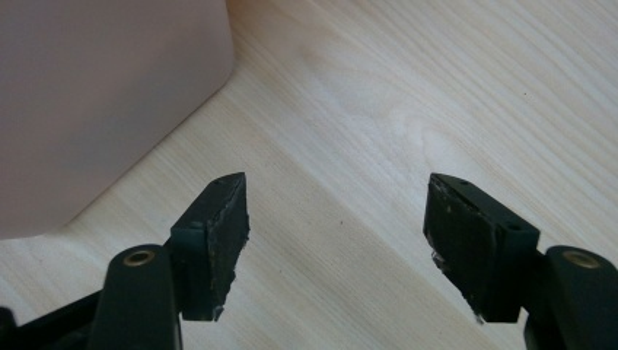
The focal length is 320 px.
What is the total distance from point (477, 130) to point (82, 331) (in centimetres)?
21.3

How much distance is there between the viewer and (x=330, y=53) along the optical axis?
19.6 centimetres

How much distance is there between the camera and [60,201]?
14.1 cm

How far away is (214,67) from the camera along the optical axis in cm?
16.0

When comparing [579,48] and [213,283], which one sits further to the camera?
[579,48]

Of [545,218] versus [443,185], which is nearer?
[443,185]

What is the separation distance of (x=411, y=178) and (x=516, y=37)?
0.126 meters

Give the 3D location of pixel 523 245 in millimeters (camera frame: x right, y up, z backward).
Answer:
(46, -15, -67)

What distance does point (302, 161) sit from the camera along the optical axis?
18.4 cm

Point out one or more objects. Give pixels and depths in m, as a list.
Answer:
- pink wall (94, 110): 0.113 m

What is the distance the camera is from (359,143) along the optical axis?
18.9cm

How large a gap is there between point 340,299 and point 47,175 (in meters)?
0.147

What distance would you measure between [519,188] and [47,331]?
228 mm

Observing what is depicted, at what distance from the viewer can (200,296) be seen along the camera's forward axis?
0.071 meters

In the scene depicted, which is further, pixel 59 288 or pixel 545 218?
pixel 545 218

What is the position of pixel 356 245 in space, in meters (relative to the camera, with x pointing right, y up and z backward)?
(0.027, -0.041, -0.181)

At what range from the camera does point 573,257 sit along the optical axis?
0.064 m

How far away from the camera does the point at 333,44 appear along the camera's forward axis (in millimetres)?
197
